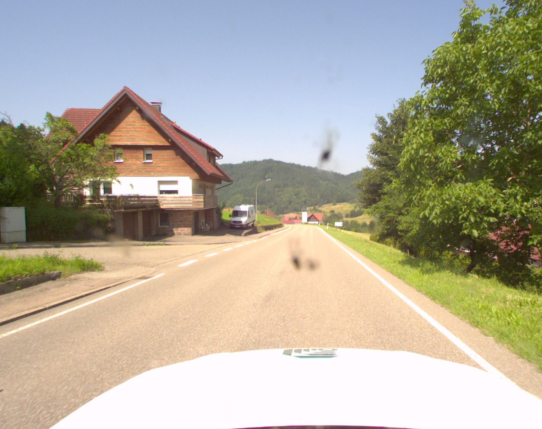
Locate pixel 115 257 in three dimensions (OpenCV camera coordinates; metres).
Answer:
(-5.47, 1.54, 12.69)

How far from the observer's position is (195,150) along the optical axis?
103 feet

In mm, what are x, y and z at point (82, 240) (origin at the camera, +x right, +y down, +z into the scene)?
(-9527, 1326, 18360)

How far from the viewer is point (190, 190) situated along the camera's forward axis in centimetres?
2918

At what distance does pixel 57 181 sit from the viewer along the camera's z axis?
1887 centimetres

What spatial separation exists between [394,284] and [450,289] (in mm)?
1505

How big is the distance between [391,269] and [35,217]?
15.1m

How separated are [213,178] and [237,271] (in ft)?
83.8

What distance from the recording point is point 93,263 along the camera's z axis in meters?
10.3

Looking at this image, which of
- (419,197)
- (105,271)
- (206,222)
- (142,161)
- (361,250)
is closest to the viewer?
(419,197)

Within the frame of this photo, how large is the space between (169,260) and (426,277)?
9335 mm

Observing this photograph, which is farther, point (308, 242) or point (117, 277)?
point (308, 242)

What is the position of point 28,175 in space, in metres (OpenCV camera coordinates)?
(-10.29, -1.61, 15.67)

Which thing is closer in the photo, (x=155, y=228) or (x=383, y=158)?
(x=383, y=158)

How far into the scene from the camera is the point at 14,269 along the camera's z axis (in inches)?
314

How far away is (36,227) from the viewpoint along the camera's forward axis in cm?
1609

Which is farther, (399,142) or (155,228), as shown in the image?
(155,228)

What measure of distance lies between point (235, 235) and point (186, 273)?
2176cm

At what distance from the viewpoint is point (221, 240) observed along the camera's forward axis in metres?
26.0

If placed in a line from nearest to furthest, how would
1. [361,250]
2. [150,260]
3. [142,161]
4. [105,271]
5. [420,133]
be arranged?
1. [420,133]
2. [105,271]
3. [150,260]
4. [361,250]
5. [142,161]

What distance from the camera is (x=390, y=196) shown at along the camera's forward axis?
20829 millimetres

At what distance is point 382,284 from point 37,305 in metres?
6.94

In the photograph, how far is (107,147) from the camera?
1983cm
